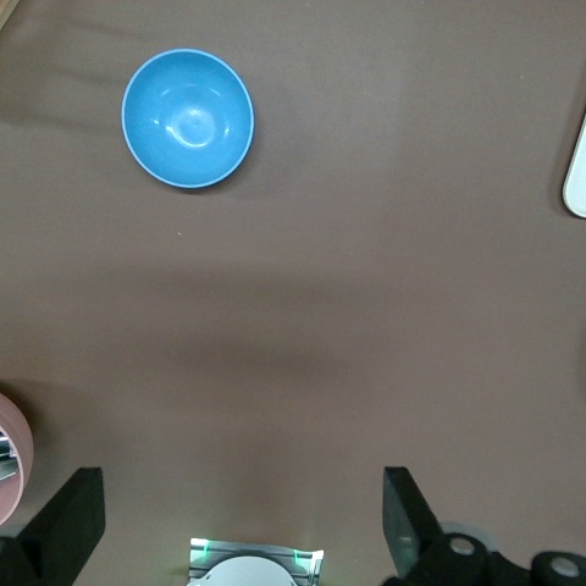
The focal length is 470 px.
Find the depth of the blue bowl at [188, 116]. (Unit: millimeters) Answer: approx. 514 millimeters
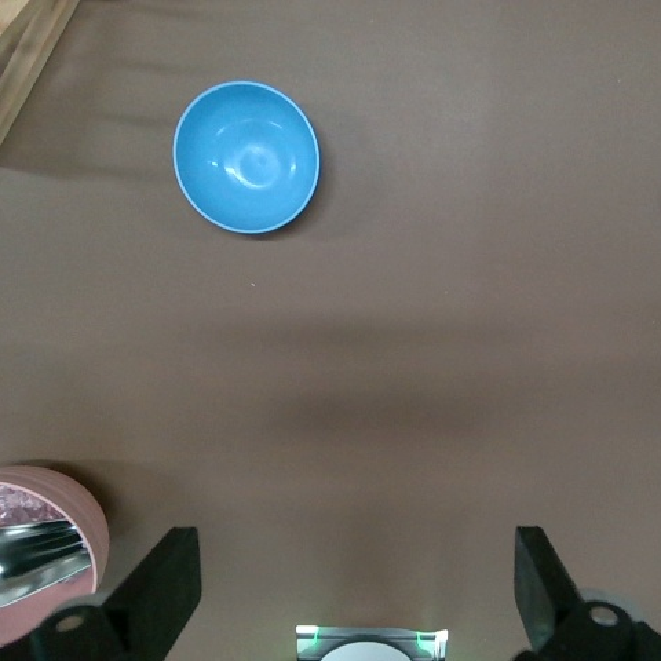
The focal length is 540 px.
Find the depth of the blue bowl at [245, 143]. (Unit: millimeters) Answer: approx. 519 millimeters
